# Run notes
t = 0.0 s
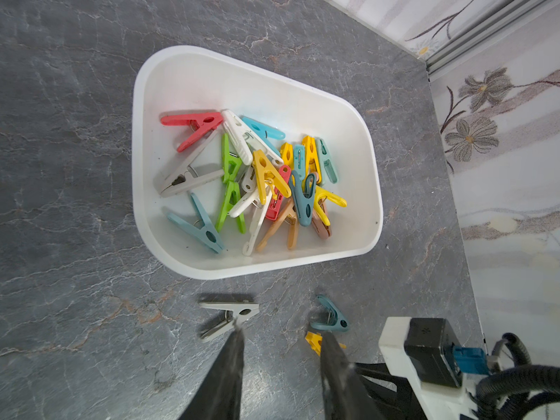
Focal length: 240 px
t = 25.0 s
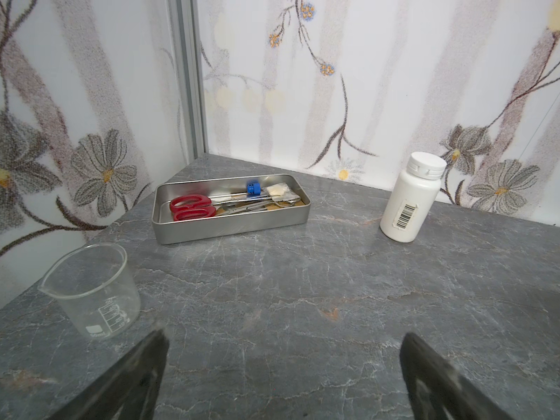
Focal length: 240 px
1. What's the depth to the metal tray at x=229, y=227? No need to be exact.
30 centimeters
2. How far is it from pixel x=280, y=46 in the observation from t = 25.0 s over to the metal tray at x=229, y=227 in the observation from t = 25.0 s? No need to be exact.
32 centimeters
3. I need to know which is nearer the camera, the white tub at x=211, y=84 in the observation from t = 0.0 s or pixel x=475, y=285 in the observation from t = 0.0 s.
the white tub at x=211, y=84 in the observation from t = 0.0 s
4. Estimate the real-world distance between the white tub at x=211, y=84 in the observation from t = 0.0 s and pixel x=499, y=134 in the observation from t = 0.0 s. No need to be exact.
65 centimeters
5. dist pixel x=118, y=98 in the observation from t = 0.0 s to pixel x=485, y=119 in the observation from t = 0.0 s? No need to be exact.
72 centimeters
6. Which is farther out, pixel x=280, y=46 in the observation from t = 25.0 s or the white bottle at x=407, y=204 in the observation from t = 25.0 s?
pixel x=280, y=46 in the observation from t = 25.0 s
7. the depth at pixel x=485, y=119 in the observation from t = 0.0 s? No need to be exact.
55 centimeters
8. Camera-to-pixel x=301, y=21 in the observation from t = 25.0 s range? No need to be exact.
38 centimeters
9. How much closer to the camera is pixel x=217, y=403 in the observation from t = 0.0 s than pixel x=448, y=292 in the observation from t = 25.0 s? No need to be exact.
19 centimeters
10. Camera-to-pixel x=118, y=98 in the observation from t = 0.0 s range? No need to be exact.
20 centimeters
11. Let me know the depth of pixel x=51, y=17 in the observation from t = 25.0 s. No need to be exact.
24 centimeters
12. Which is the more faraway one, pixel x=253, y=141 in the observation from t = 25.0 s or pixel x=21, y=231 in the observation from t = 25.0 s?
pixel x=253, y=141 in the observation from t = 25.0 s
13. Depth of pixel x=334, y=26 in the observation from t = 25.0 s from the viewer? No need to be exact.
38 centimeters
